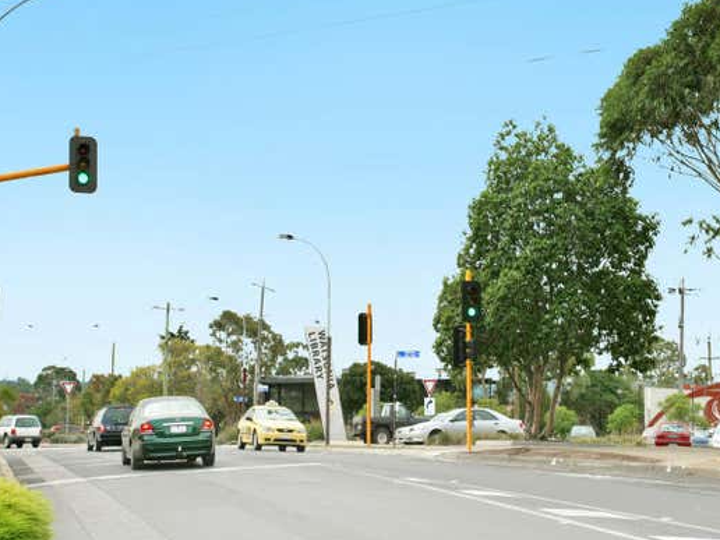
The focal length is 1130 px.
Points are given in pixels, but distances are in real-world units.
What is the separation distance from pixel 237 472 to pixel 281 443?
42.7 ft

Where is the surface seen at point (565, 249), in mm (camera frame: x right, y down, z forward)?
(6821, -696, 37182)

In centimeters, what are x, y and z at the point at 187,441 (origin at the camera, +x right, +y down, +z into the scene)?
(-368, 367, 2432)

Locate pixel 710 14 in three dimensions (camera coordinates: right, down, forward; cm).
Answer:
(801, -583, 2555)

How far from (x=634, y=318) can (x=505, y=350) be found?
14.7ft

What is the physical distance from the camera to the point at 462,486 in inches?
740

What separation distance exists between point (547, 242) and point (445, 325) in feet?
20.0

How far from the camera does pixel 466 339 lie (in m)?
30.2

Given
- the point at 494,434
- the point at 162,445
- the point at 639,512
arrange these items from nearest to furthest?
the point at 639,512 < the point at 162,445 < the point at 494,434

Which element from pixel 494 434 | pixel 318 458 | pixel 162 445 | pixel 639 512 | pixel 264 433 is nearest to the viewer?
pixel 639 512

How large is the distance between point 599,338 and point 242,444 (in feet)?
41.6

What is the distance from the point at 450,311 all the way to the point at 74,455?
13.8m

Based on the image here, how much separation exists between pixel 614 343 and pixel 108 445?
18225 millimetres

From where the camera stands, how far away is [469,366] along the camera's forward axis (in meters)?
31.3

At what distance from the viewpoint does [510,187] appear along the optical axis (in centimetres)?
3914

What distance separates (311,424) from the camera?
58788 mm

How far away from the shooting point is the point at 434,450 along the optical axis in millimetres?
35697

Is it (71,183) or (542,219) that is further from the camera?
(542,219)

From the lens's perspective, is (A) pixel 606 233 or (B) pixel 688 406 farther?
(B) pixel 688 406

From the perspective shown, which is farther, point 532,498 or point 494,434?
point 494,434

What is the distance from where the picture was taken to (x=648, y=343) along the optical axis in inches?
1523

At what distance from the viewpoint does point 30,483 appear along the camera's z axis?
20970 millimetres

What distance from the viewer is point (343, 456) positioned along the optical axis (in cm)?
3100
